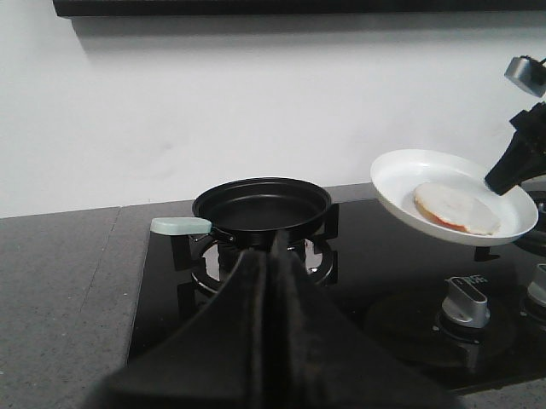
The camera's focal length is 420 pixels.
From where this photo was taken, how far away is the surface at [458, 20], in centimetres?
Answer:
75.9 centimetres
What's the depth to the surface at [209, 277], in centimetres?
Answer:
48.2 centimetres
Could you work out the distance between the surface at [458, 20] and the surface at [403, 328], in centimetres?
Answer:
59.8 centimetres
